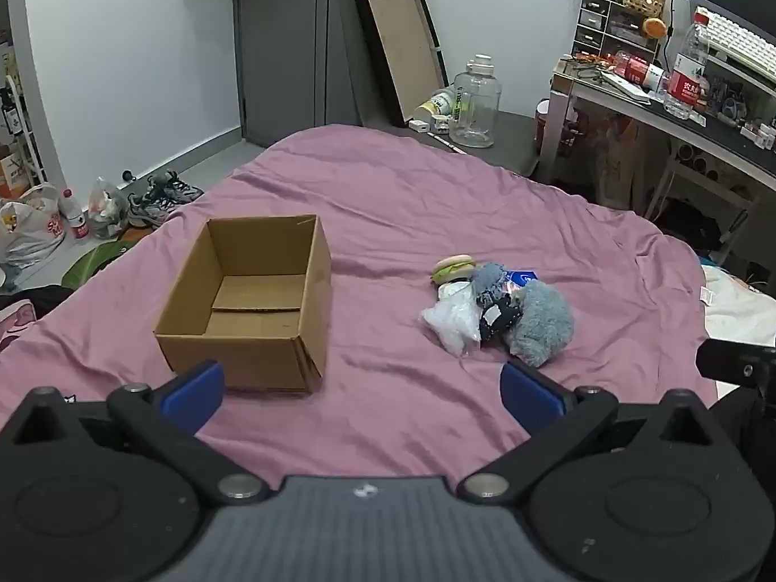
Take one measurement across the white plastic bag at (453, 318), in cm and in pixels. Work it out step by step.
Physical span ~ 5.5 cm
Edges: (435, 332), (476, 303)
Span in pixels = sqrt((476 - 435)**2 + (332 - 303)**2) = 50 px
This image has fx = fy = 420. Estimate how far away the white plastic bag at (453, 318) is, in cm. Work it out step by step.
Distance = focal length * physical span / span in pixels = 420 * 5.5 / 50 = 46.2 cm
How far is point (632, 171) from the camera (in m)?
0.91
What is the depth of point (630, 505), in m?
0.05
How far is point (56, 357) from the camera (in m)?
0.42
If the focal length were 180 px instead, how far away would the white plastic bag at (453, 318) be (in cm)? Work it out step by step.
Distance = focal length * physical span / span in pixels = 180 * 5.5 / 50 = 19.8 cm
